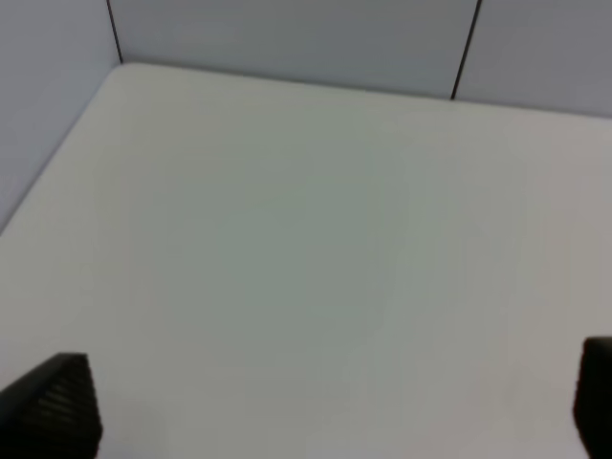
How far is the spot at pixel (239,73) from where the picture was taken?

68.7 centimeters

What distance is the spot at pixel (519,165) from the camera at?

60.0 centimeters

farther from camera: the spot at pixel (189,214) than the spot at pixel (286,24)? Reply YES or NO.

NO

